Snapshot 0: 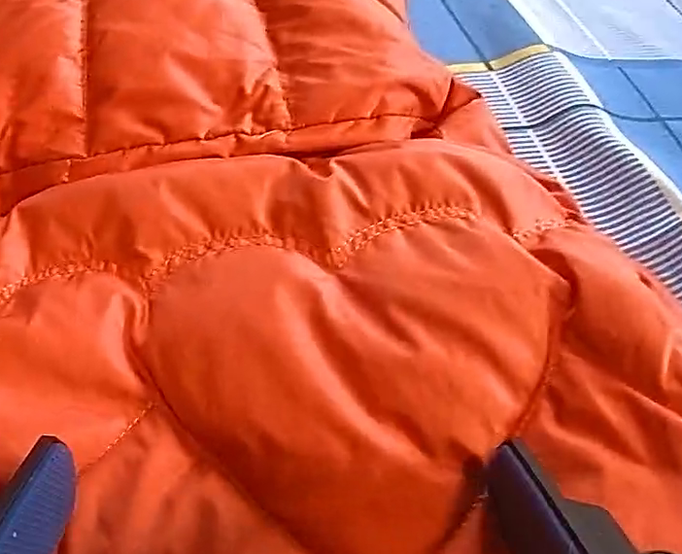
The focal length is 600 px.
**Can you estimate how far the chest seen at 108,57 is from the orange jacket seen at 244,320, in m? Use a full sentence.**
As the crow flies, the orange jacket seen at 244,320 to the chest seen at 108,57 is 0.123 m.

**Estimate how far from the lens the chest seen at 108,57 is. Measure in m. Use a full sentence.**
Seen from the camera, the chest seen at 108,57 lies at a depth of 0.197 m.

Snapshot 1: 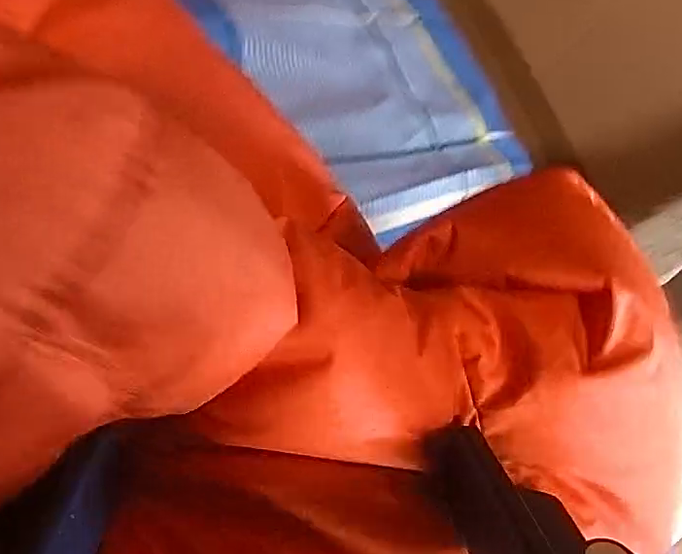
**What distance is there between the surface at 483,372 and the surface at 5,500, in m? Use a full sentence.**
From the surface at 483,372 to the surface at 5,500 it is 0.092 m.

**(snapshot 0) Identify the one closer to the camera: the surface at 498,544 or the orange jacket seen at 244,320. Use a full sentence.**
Out of the surface at 498,544 and the orange jacket seen at 244,320, closest to the camera is the surface at 498,544.

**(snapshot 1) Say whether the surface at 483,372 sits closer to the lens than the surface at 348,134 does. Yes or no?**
yes

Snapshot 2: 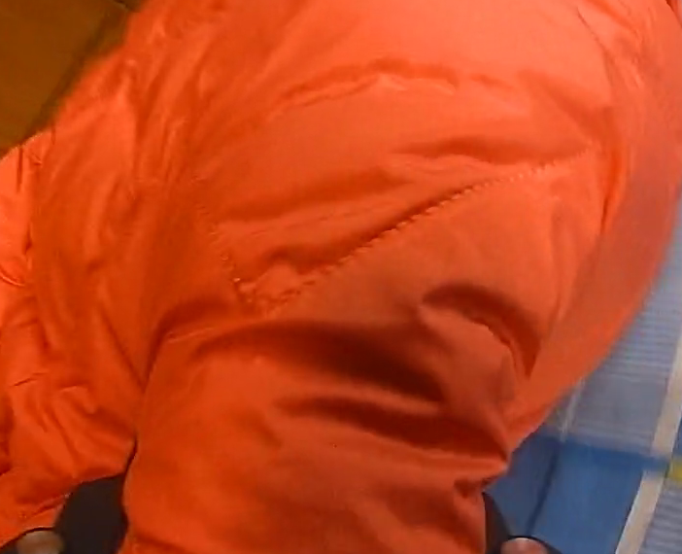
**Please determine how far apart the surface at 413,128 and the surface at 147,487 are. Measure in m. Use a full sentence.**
The actual distance between the surface at 413,128 and the surface at 147,487 is close to 0.065 m.

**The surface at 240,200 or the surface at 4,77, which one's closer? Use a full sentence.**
Comparing how far the surface at 4,77 and the surface at 240,200 are from the camera, the nearer is the surface at 240,200.

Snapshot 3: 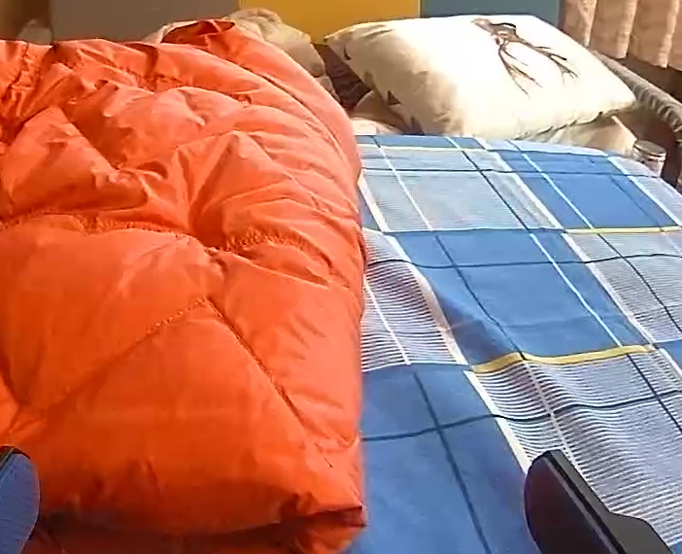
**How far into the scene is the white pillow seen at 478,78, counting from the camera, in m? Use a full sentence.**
From the lens, the white pillow seen at 478,78 is about 0.873 m away.

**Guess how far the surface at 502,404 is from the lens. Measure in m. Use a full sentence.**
In this image, the depth of the surface at 502,404 is roughly 0.339 m.

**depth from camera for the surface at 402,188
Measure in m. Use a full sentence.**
The camera sees the surface at 402,188 at a depth of 0.539 m.

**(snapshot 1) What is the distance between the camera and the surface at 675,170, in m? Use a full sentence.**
The range from the camera to the surface at 675,170 is 1.121 m.

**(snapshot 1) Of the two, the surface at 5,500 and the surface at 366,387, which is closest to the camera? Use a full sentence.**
Of the surface at 5,500 and the surface at 366,387, the shallower in depth is the surface at 5,500.

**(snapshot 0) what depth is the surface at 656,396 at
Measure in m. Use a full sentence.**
From where the picture was taken, the surface at 656,396 is about 0.117 m away.

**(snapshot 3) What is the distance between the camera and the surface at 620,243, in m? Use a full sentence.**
Looking through the camera, the surface at 620,243 is about 0.515 m away.

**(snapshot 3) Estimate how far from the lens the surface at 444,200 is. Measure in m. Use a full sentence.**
The distance between the camera and the surface at 444,200 comes out to 0.531 m.

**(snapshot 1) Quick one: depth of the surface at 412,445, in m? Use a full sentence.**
The surface at 412,445 has a depth from the camera of 0.110 m.

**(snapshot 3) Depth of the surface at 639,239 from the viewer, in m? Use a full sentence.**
The depth of the surface at 639,239 is 0.526 m.

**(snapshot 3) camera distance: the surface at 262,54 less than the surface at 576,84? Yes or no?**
yes

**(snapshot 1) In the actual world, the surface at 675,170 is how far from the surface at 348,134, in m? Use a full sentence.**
The vector from the surface at 675,170 to the surface at 348,134 has a length of 1.098 m.

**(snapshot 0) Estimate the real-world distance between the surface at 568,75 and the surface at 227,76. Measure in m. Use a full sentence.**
The 3D distance between the surface at 568,75 and the surface at 227,76 comes to 0.167 m.

